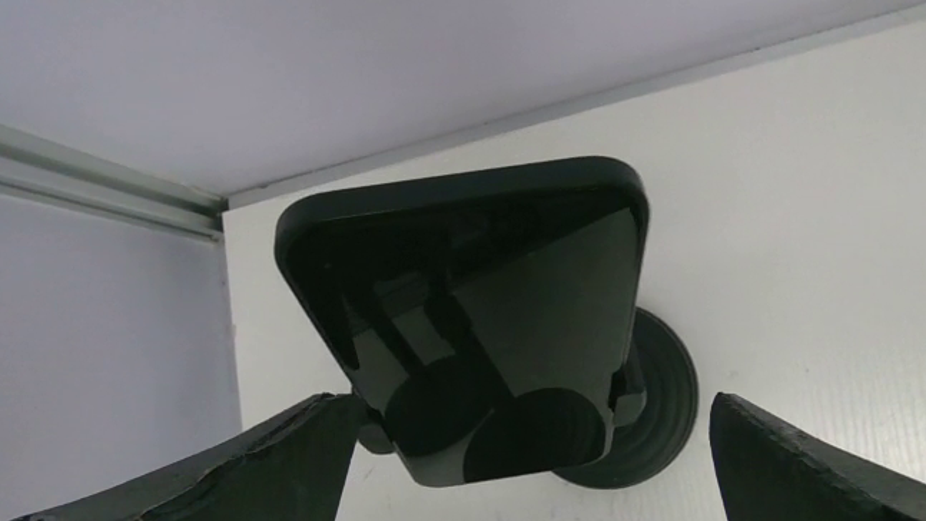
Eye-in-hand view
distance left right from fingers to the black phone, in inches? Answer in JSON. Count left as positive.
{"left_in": 0.4}

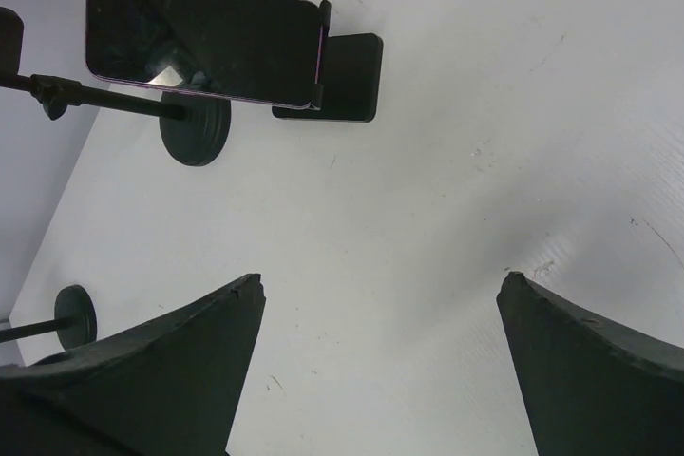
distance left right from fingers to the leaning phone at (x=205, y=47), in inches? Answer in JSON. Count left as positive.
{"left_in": 4.5}

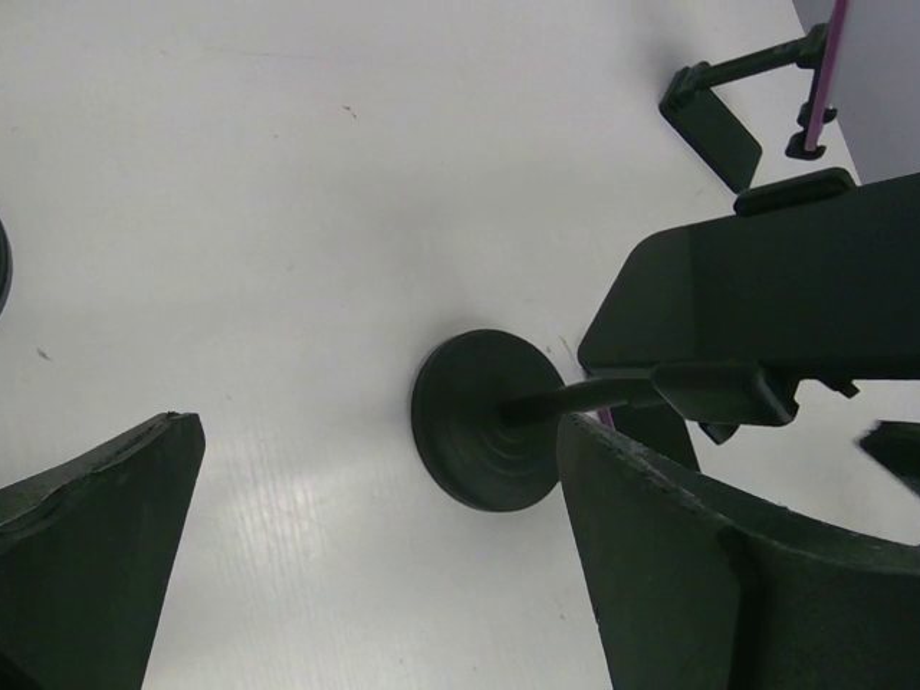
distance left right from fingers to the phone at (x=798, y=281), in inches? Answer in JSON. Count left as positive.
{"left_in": -5.0}

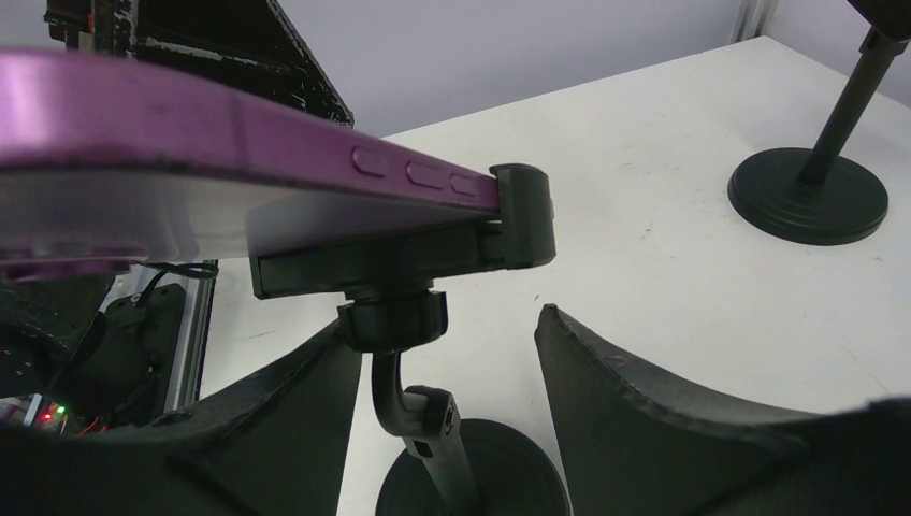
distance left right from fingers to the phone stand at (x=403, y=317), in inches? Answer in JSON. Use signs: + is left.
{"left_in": 0.5}

